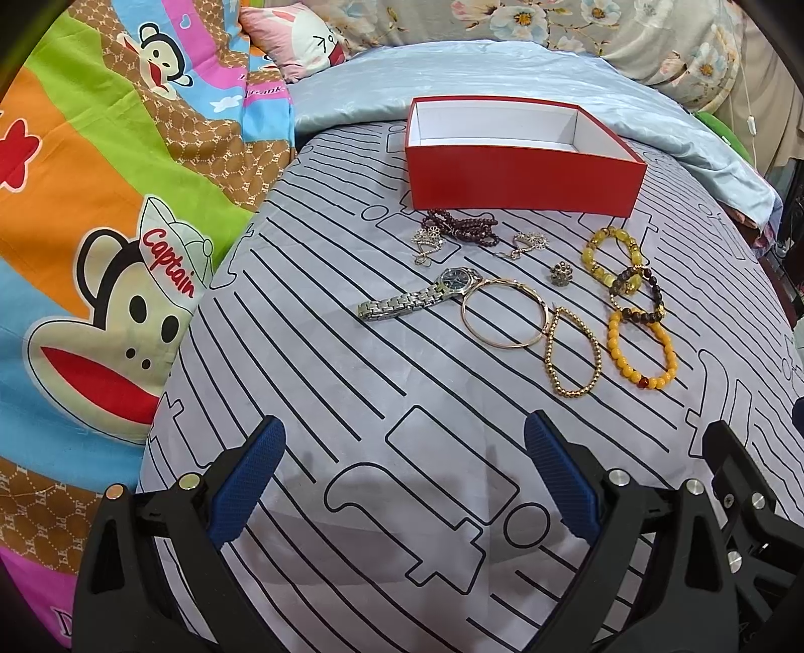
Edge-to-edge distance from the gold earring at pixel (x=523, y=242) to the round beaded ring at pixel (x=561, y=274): 2.9 cm
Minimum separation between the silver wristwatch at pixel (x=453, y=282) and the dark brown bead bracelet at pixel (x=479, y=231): 3.5 cm
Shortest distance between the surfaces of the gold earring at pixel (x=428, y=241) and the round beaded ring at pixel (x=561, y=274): 9.1 cm
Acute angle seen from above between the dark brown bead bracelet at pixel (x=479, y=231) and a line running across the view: 27°
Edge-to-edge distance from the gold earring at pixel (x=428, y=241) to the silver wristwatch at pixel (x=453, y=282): 2.1 cm
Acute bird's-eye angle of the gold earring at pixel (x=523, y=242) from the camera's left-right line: 24°
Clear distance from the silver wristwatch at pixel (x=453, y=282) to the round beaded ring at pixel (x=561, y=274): 5.4 cm
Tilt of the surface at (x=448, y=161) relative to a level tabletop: 90°
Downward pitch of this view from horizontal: 56°
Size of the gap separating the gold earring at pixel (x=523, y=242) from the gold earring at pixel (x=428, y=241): 4.5 cm
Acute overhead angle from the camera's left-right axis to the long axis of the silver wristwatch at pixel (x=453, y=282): 17°
